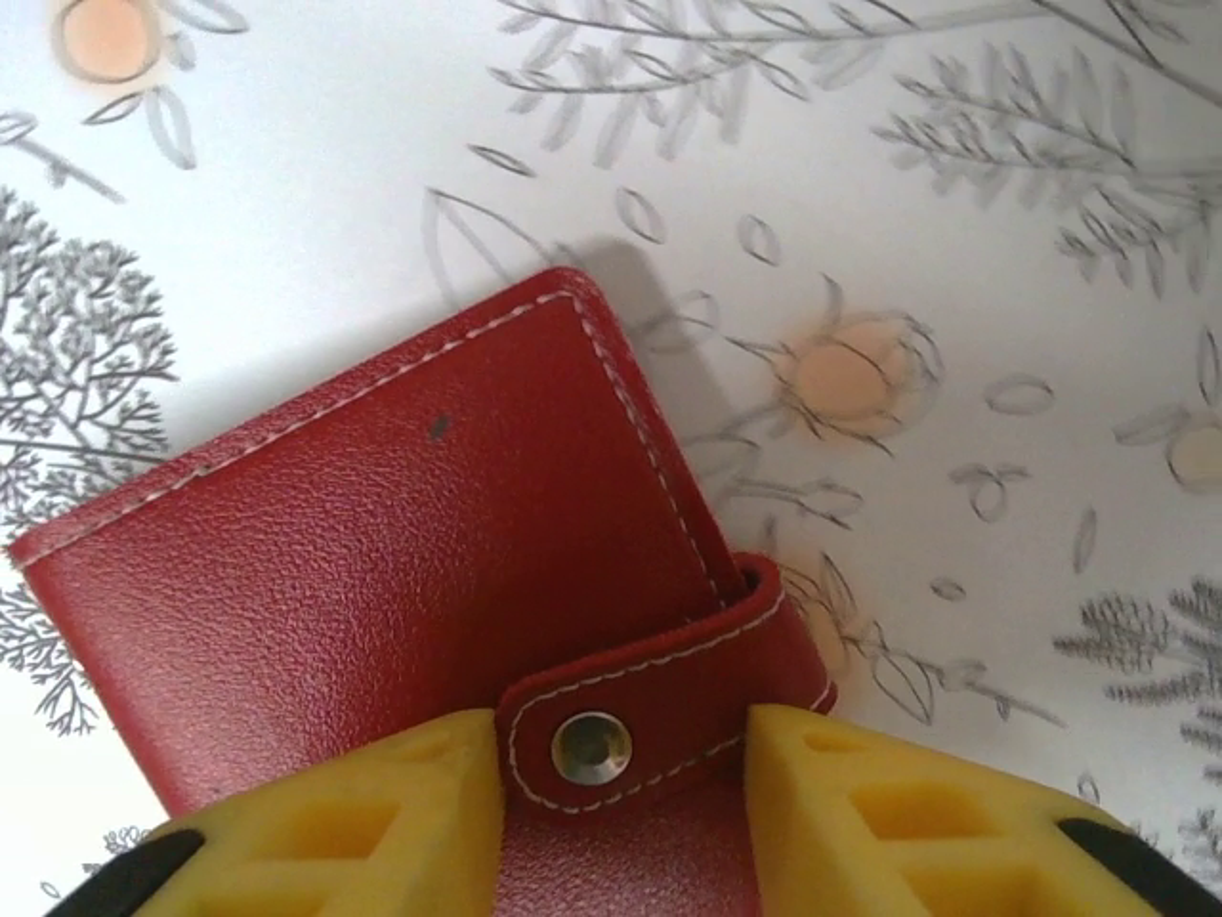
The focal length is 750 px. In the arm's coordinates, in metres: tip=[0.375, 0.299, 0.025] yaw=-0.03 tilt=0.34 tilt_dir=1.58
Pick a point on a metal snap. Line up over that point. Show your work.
Metal snap: pixel (592, 744)
Spot straight below the gripper: (626, 742)
Error right in the picture ≈ -0.004 m
Error up in the picture ≈ 0.003 m
Picture right, in the arm's axes = (cos(yaw), sin(yaw)) = (cos(-0.03), sin(-0.03)) = (1.000, -0.030)
Picture up, in the arm's axes = (-sin(yaw), cos(yaw)) = (0.030, 1.000)
Move = error right · picture right + error up · picture up = -0.004 · (1.000, -0.030) + 0.003 · (0.030, 1.000) = (-0.004, 0.003) m
New position = tip + move = (0.375, 0.299) + (-0.004, 0.003) = (0.371, 0.302) m
Length of the move = √((-0.004)² + 0.003²) = 0.005 m
Lined up before the move (within 0.02 m)? 0.005 < 0.02, so yes
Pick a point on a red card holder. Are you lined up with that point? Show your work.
Red card holder: pixel (464, 526)
Spot straight below the gripper: (626, 742)
Error right in the picture ≈ -0.019 m
Error up in the picture ≈ 0.027 m
Picture right, in the arm's axes = (cos(yaw), sin(yaw)) = (cos(-0.03), sin(-0.03)) = (1.000, -0.030)
Picture up, in the arm's axes = (-sin(yaw), cos(yaw)) = (0.030, 1.000)
Move = error right · picture right + error up · picture up = -0.019 · (1.000, -0.030) + 0.027 · (0.030, 1.000) = (-0.018, 0.028) m
New position = tip + move = (0.375, 0.299) + (-0.018, 0.028) = (0.357, 0.327) m
Length of the move = √((-0.018)² + 0.028²) = 0.033 m
Lined up (within 0.02 m)? 0.033 ≥ 0.02, so no
